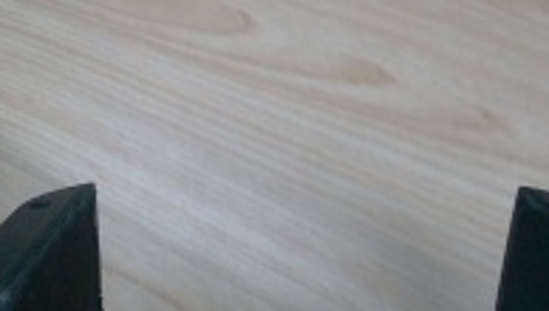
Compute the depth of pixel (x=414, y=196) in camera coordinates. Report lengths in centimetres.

17.3

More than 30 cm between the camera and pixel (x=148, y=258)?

nope

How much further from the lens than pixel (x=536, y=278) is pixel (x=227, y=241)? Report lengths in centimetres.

6.9

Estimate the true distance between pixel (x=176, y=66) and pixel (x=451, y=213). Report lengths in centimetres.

9.7

